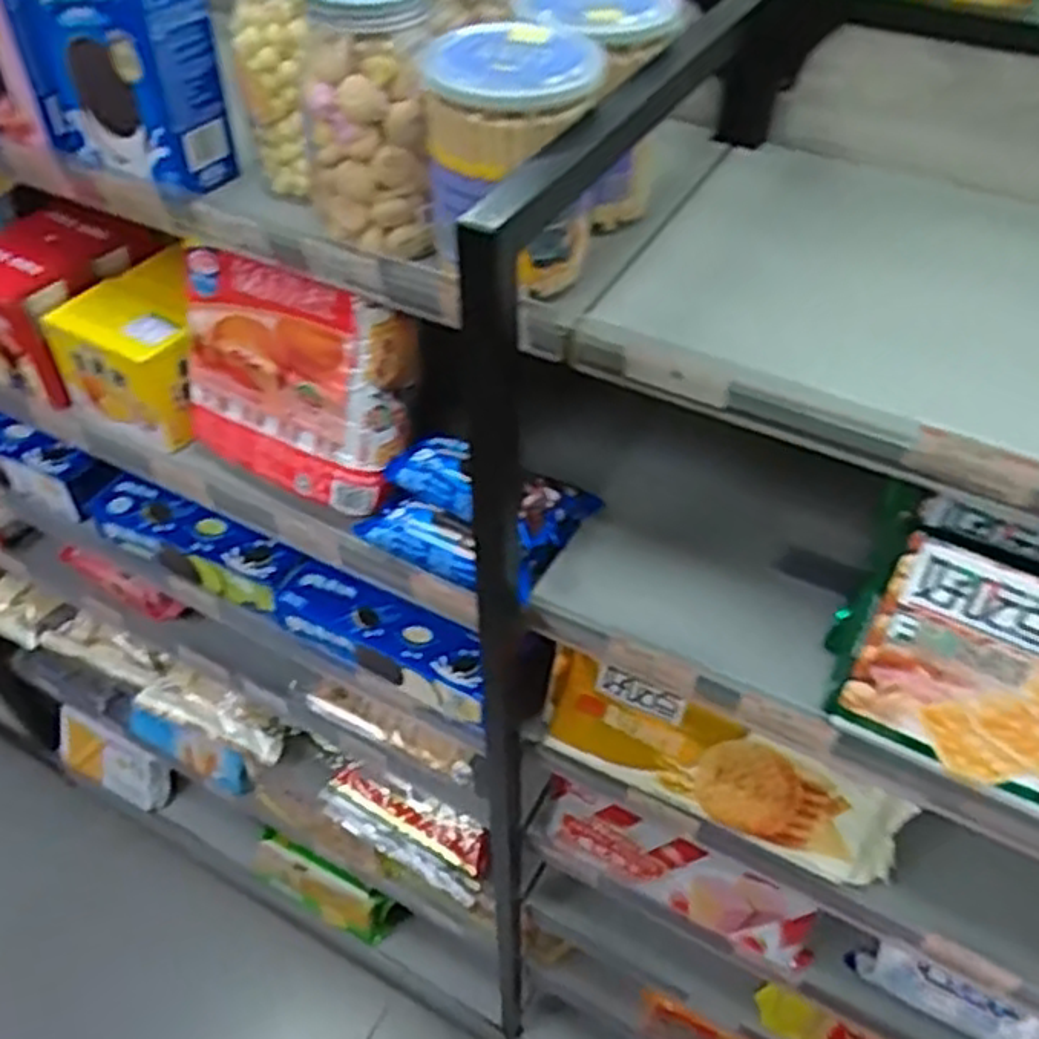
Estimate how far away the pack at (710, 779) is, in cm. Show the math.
Endpoints: (548, 690), (895, 852)
True size ≈ 26.7 cm
Size in pixels = sqrt((895 - 548)^2 + (852 - 690)^2) = 383 px
Focal length ≈ 930 px
Distance = focal length * true size / size in pixels = 930 * 26.7 / 383 = 64.8 cm
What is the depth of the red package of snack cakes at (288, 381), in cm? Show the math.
Endpoints: (189, 345), (410, 427)
True size ≈ 15.7 cm
Size in pixels = sqrt((410 - 189)^2 + (427 - 345)^2) = 236 px
Distance = focal length * true size / size in pixels = 930 * 15.7 / 236 = 61.9 cm
